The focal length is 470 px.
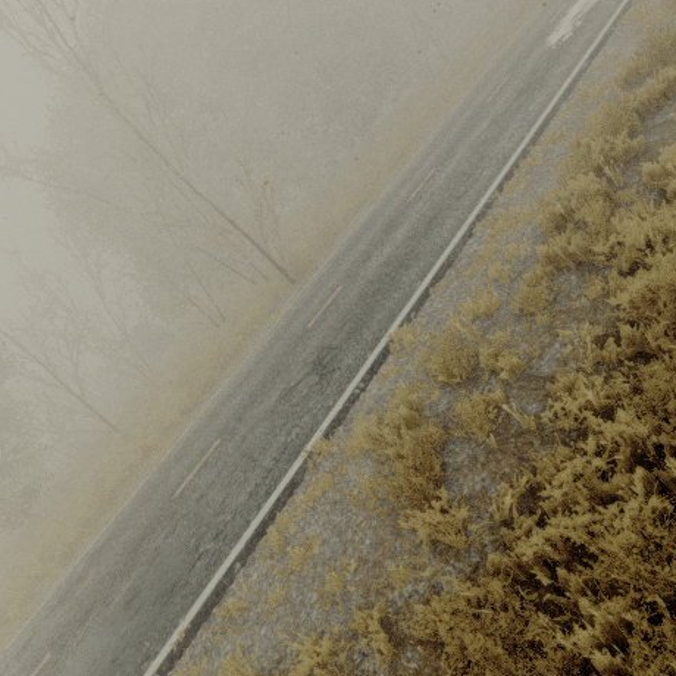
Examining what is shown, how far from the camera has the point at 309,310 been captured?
1283cm

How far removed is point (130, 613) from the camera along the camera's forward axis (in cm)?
727

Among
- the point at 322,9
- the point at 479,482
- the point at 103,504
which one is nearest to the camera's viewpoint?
the point at 479,482

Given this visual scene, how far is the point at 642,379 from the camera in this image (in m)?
4.29

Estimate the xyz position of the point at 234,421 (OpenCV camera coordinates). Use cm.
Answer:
(-238, 190, 1048)

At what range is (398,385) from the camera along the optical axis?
673 centimetres

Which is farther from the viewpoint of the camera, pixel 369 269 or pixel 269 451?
pixel 369 269

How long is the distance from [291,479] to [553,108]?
1004 cm

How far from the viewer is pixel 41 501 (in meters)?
23.4

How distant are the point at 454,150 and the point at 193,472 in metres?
11.4

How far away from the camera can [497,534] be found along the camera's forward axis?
4268mm

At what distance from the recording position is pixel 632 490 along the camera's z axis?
12.1ft

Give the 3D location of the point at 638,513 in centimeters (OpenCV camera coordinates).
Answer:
(199, 118, 328)

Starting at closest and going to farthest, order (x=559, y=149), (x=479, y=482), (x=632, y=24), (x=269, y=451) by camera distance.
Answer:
(x=479, y=482)
(x=269, y=451)
(x=559, y=149)
(x=632, y=24)

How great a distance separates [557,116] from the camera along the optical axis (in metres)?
10.8

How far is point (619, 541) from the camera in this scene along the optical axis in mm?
3161

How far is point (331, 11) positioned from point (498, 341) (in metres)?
32.6

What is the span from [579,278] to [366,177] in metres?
19.1

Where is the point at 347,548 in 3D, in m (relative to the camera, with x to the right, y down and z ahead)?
(0.09, 2.42, 5.33)

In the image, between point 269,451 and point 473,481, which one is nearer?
point 473,481

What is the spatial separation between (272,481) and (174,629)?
2423 mm

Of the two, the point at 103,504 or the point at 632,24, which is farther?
the point at 103,504

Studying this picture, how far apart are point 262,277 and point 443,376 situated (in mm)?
19708
